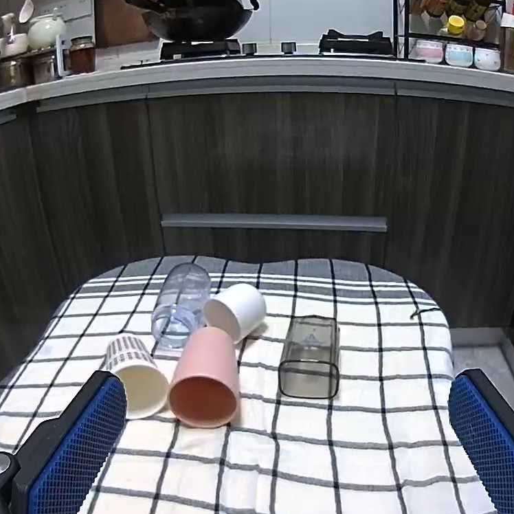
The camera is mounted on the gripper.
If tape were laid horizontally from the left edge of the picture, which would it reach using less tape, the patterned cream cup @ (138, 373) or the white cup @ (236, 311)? The patterned cream cup
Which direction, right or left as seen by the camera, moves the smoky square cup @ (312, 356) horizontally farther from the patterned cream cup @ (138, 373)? Right
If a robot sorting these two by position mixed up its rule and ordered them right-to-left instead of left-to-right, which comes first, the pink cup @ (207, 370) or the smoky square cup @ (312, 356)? The smoky square cup
